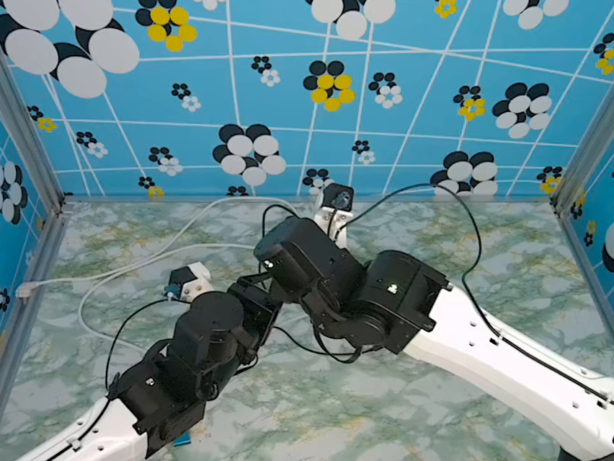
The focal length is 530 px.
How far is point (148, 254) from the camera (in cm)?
112.8
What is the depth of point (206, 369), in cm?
55.4
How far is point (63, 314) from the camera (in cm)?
104.1
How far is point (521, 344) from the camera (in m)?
0.45
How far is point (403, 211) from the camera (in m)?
1.21
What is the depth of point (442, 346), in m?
0.45
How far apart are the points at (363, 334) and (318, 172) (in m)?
0.80
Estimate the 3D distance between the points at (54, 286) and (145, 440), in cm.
66.0
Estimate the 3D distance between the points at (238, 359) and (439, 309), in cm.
25.4
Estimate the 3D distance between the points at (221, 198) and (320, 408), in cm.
53.4
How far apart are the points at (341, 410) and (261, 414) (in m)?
0.14
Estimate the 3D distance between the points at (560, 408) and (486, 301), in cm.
65.2
